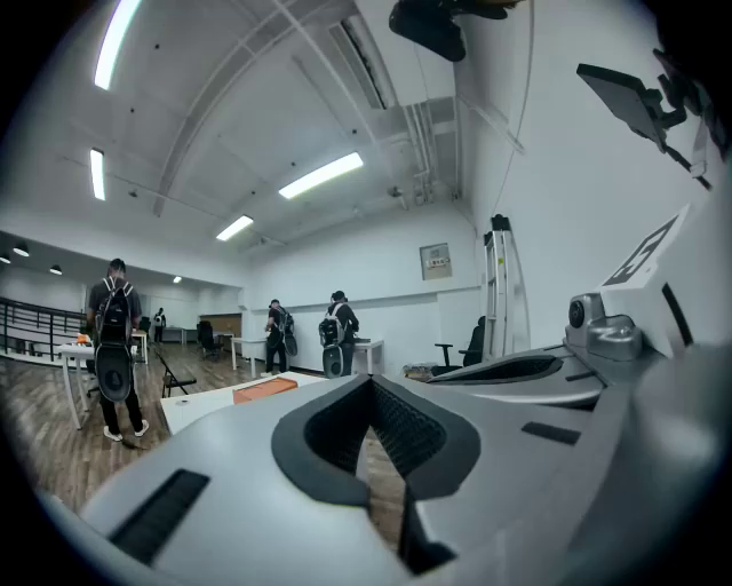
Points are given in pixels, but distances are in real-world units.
The estimated distance from the spot at pixel (332, 307) to the spot at pixel (519, 232) is 234 cm.
Measured from the camera, the spot at pixel (518, 382) is 7 cm away.
The distance between the lens and the spot at pixel (494, 179) is 130 cm.
Measured from the camera, the closer of the spot at pixel (453, 306) and the spot at pixel (519, 232) is the spot at pixel (519, 232).
Seen from the camera, the spot at pixel (216, 211) lies at a depth of 273 cm.
Taking depth into account, the spot at pixel (518, 382) and the spot at pixel (262, 164) are 324 cm apart.
